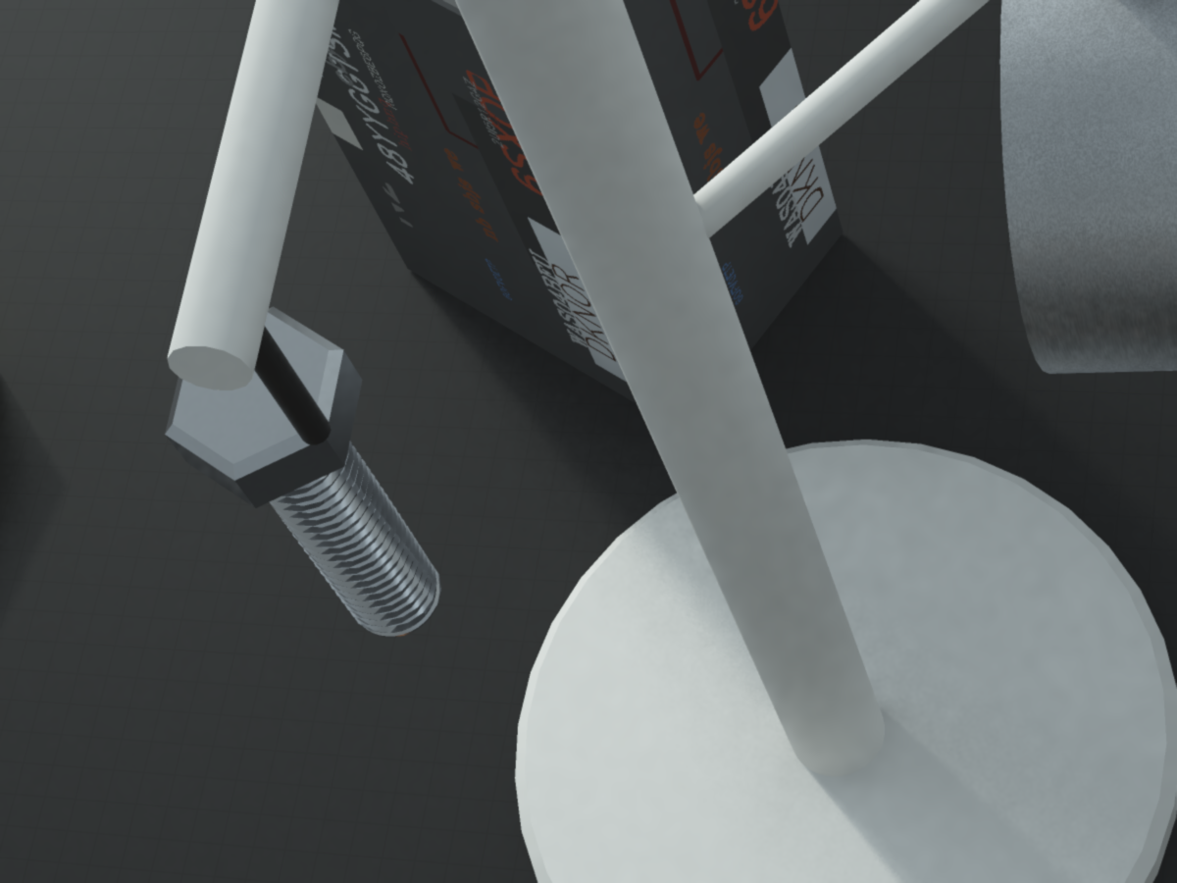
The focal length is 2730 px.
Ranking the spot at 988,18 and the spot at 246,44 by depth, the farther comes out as the spot at 988,18.
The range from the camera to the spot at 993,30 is 70 centimeters.
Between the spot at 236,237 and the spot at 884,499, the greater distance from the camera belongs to the spot at 884,499.
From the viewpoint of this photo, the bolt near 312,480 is 30 centimeters away.
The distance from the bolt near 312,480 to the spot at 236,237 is 4 centimeters.
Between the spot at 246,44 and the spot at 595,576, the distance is 37 centimeters.
